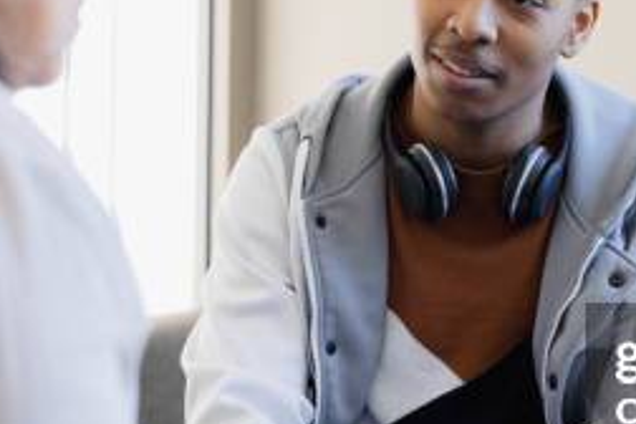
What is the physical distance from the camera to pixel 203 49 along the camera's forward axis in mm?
3356

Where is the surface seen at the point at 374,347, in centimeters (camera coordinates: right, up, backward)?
(6, -14, -204)

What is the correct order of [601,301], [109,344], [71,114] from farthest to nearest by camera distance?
[71,114]
[601,301]
[109,344]

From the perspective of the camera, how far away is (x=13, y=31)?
1.12 m

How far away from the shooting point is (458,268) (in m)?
2.07

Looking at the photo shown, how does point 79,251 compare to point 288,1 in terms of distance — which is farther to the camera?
point 288,1

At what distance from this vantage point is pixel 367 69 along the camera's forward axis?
3093 mm

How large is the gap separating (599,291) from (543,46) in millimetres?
267

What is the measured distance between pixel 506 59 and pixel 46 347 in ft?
3.96

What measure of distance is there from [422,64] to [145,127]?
128 centimetres

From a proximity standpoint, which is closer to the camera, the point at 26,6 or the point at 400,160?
the point at 26,6

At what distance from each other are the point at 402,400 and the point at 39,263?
1119 mm

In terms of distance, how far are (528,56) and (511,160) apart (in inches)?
4.4

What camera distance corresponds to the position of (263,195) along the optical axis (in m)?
2.14

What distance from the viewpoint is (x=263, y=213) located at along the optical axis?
84.2 inches

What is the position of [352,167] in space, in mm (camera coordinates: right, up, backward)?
(36, 46, -2098)

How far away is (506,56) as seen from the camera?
81.6 inches

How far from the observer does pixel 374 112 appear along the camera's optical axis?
214 cm

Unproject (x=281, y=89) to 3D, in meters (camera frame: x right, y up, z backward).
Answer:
(-0.06, 0.20, -3.28)

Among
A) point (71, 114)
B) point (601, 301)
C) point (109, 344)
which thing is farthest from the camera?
point (71, 114)

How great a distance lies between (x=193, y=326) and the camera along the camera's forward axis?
2343 mm

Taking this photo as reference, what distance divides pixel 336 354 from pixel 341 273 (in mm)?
84

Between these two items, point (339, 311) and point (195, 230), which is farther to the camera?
point (195, 230)
